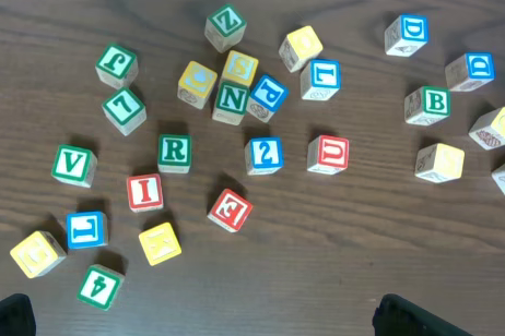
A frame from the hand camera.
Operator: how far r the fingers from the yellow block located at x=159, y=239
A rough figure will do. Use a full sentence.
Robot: The fingertips are 223 millimeters from the yellow block located at x=159, y=239.
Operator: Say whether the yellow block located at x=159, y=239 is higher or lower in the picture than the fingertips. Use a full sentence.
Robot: In the picture, the yellow block located at x=159, y=239 appears higher than the fingertips.
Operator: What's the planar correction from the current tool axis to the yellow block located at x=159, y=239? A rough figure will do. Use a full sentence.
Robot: It's 37 millimeters left and 106 millimeters down in the gripper's frame.
